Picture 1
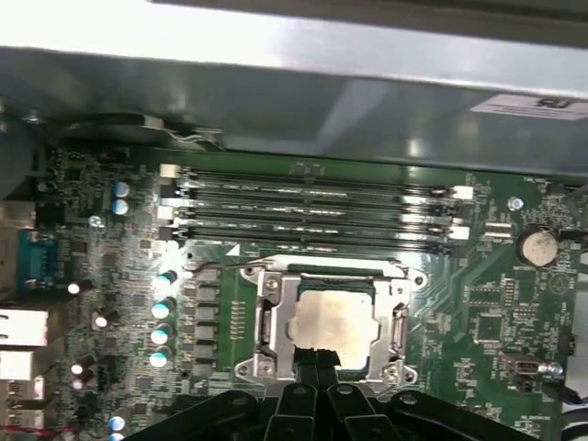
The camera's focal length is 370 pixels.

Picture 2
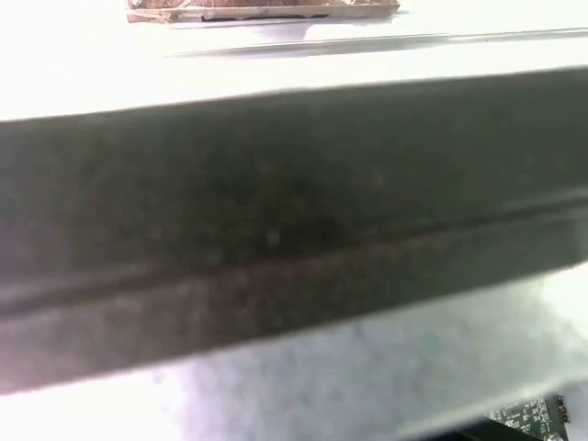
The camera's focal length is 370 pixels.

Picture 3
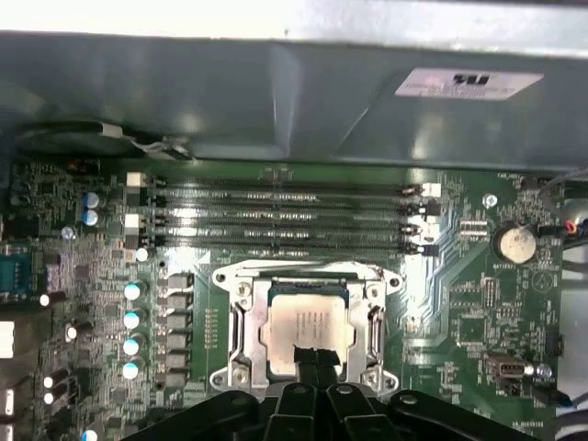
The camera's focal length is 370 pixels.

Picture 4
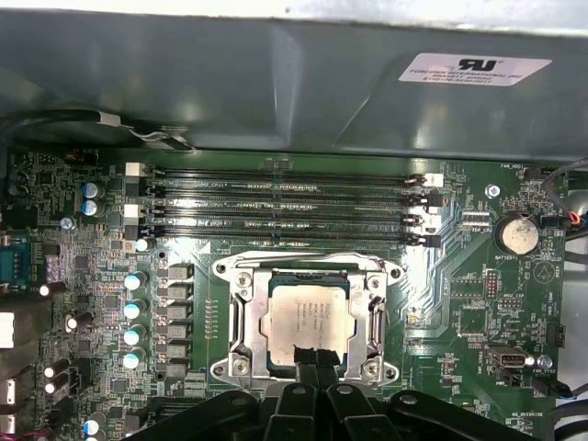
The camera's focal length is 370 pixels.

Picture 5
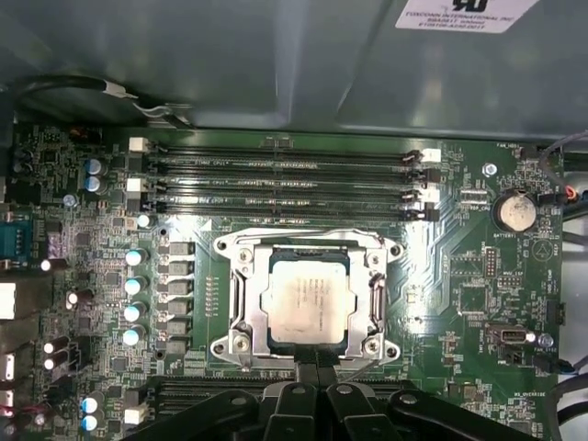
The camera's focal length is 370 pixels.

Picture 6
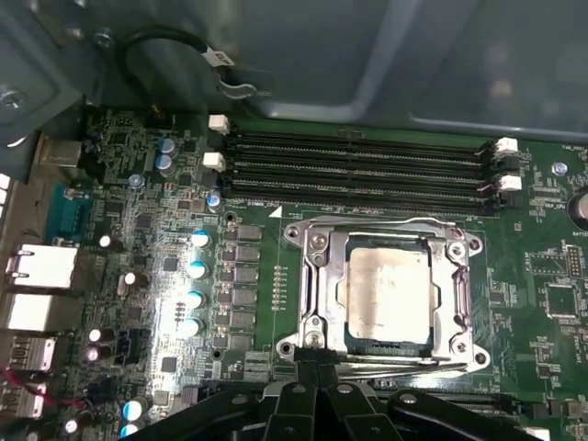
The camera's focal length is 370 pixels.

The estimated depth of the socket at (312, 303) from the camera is 0.175 metres.
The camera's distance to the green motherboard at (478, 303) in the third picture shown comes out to 0.204 metres.
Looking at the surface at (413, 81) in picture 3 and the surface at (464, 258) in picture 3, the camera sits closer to the surface at (413, 81) in picture 3.
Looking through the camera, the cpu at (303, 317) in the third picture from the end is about 0.192 metres away.
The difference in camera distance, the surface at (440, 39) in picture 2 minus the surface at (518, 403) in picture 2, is 0.050 metres.
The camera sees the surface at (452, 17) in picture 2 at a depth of 0.237 metres.
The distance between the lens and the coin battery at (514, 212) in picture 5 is 0.199 metres.
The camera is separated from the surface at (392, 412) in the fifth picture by 0.107 metres.
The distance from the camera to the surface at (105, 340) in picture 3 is 0.198 metres.
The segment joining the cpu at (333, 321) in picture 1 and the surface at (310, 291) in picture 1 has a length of 0.020 metres.
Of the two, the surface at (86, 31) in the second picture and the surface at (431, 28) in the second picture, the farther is the surface at (431, 28) in the second picture.
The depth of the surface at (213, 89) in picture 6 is 0.182 metres.
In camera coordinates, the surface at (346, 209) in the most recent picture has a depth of 0.191 metres.
